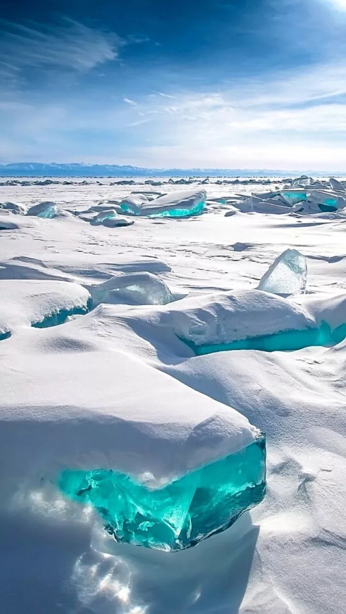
From the lens, the snow-covered ice block at (235, 317) is about 4.25 metres away.
